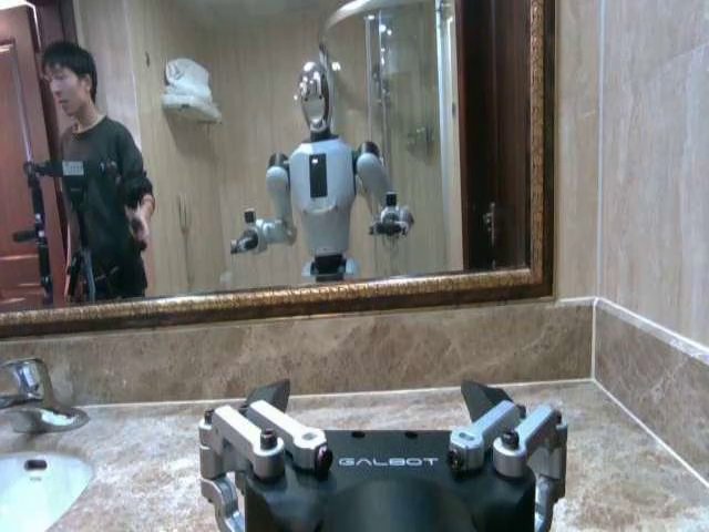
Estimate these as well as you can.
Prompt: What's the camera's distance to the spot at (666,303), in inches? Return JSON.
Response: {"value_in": 21.0}

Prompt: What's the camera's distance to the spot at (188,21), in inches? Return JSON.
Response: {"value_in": 109.3}

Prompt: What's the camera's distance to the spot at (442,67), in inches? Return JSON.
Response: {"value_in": 82.6}

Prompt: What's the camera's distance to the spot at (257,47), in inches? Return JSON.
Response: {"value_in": 108.7}

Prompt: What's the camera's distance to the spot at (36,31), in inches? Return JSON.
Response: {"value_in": 80.3}

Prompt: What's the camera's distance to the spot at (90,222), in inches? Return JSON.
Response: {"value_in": 62.5}

